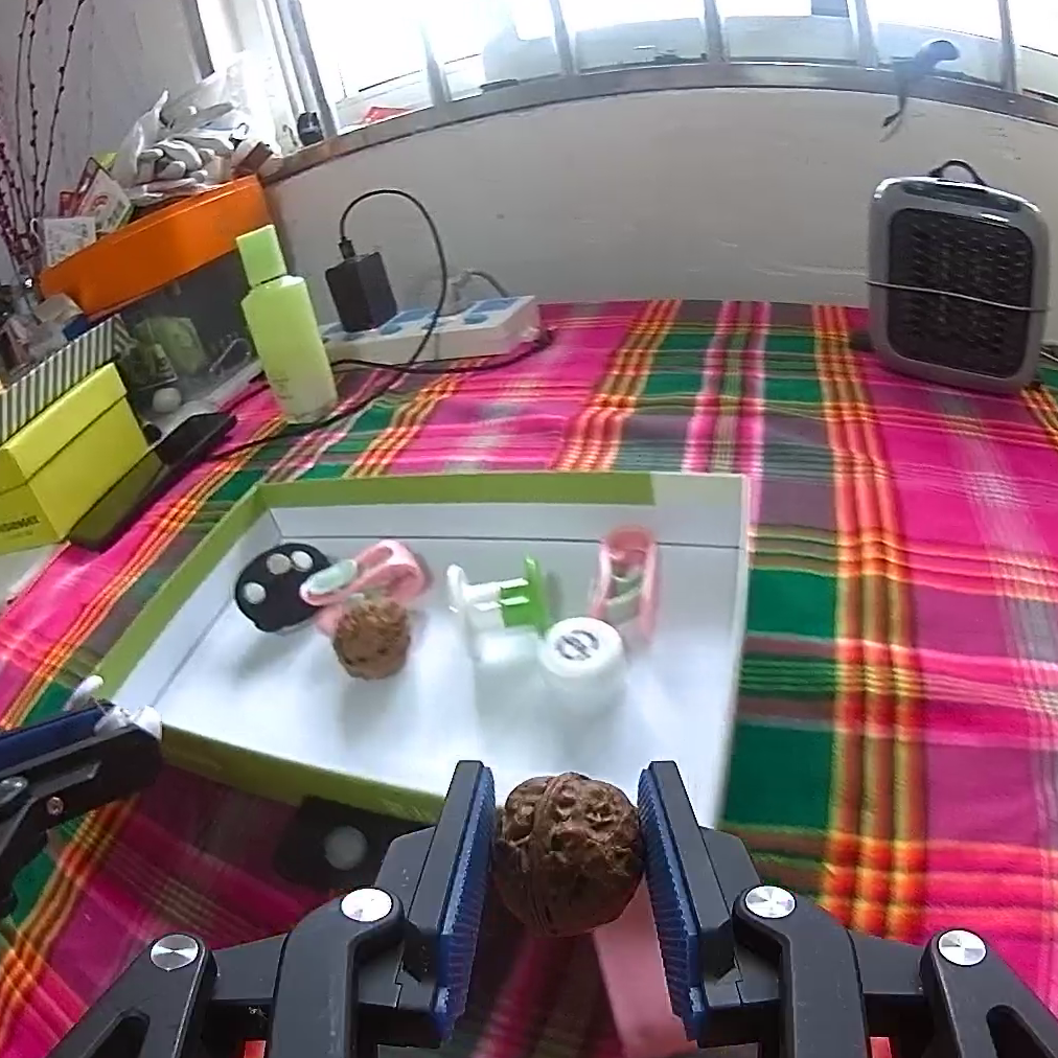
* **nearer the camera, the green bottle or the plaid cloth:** the plaid cloth
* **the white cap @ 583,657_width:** 0.027 m
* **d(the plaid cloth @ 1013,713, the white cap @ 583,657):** 0.146 m
